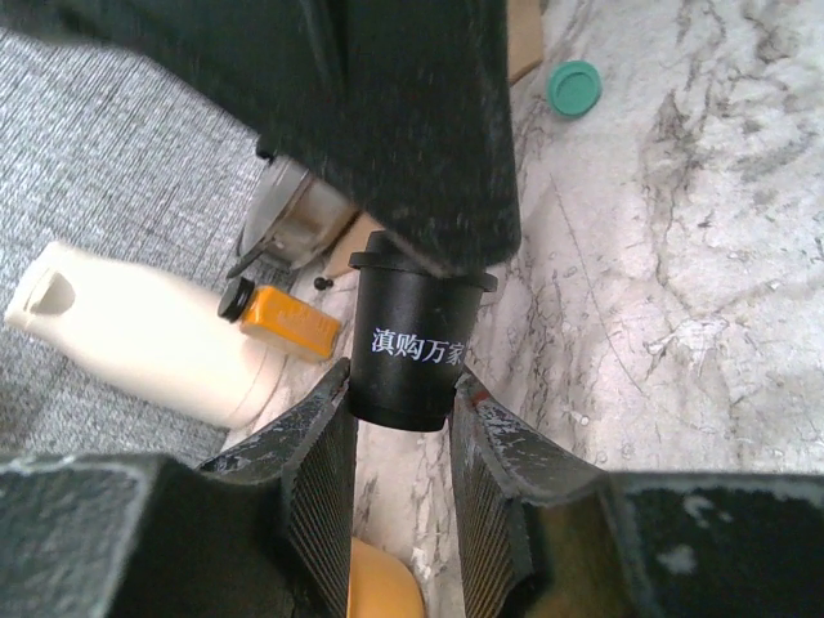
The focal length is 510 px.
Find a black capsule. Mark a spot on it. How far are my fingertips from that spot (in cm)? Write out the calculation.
Where the fingertips would meet: pixel (390, 371), depth ≈ 15.0 cm
Black capsule: pixel (412, 348), depth ≈ 11.4 cm
Forward = object depth - fingertip depth = 11.4 - 15.0 = -3.6 cm
Right of the fingertips ≈ 0.6 cm
Down from the fingertips ≈ -0.9 cm
Total distance = sqrt(forward^2 + right^2 + down^2) = sqrt((-3.6)^2 + 0.6^2 + (-0.9)^2) = 3.8 cm
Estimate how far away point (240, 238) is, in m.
0.67
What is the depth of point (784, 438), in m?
0.18
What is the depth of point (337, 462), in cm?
9.4
